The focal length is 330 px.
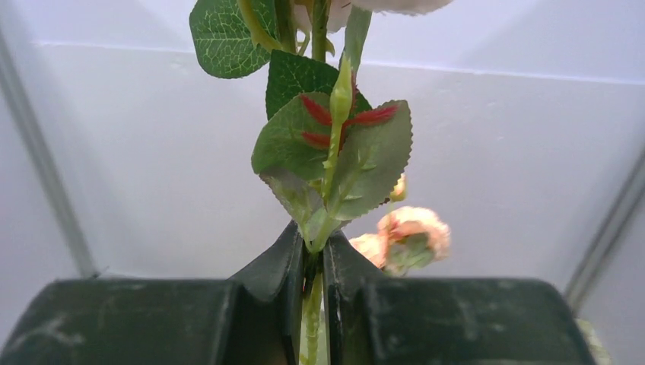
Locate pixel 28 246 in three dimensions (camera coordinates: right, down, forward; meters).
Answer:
(-0.662, 0.137, 0.742)

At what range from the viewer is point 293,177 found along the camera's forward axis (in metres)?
0.101

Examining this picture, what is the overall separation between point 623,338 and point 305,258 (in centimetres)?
76.5

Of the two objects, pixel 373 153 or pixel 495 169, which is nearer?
pixel 373 153

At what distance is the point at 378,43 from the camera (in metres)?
0.550

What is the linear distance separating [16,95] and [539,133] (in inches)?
40.32

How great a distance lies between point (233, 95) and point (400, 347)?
2.125 ft

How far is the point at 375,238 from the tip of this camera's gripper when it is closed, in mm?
234

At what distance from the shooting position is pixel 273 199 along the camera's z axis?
0.719 metres

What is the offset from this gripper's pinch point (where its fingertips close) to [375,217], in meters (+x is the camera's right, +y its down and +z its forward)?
(0.123, 0.046, 0.545)

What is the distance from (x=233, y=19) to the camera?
4.43 inches

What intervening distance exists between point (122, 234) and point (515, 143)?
36.02 inches

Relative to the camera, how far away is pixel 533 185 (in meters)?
0.615

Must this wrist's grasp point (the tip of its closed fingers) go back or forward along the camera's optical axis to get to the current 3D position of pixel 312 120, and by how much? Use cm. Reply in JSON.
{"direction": "back", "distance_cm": 5.6}

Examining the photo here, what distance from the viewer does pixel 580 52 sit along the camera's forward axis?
507 mm

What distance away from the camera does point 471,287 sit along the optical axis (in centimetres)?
3.3

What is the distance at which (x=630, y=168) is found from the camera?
572mm

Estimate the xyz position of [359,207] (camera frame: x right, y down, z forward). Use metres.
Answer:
(0.013, 0.007, 0.103)

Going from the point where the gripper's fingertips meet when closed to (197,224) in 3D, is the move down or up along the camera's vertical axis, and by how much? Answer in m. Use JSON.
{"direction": "down", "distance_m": 0.073}

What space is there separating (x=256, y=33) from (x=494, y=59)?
54.6 cm

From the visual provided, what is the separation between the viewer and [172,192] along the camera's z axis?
0.752 meters

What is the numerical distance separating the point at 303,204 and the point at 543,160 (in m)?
0.640

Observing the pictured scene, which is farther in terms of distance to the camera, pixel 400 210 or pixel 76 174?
pixel 76 174

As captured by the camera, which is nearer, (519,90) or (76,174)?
(519,90)

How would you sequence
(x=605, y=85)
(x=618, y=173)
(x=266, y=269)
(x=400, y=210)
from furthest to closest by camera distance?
(x=618, y=173)
(x=605, y=85)
(x=400, y=210)
(x=266, y=269)

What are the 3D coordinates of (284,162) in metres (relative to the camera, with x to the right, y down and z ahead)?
(-0.010, -0.007, 0.098)

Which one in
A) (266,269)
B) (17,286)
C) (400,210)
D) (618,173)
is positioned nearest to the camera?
(266,269)
